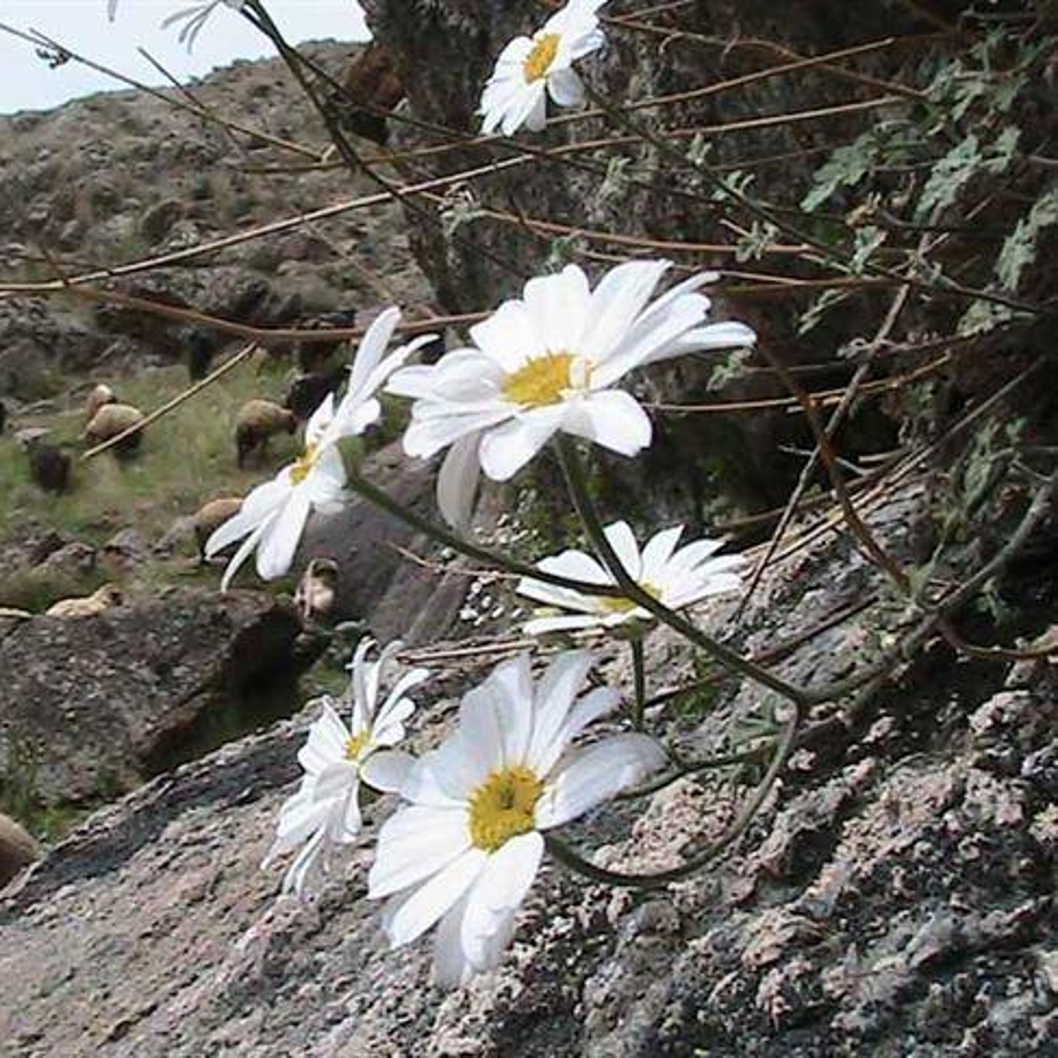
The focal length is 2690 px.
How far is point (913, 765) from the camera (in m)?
0.59
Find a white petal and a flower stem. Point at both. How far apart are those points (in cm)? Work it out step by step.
White petal: pixel (498, 900), depth ≈ 38.7 cm
Flower stem: pixel (468, 546), depth ≈ 41.1 cm
Difference in the image plane ≈ 5.1 cm
Depth difference = 41.1 − 38.7 = 2.4 cm
Straight-line distance = √(difference in the image plane² + depth difference²) = √(5.1² + 2.4²) = 5.6 cm
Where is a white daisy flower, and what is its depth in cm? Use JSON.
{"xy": [552, 374], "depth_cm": 41.3}
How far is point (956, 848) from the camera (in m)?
0.56
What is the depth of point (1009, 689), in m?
0.59
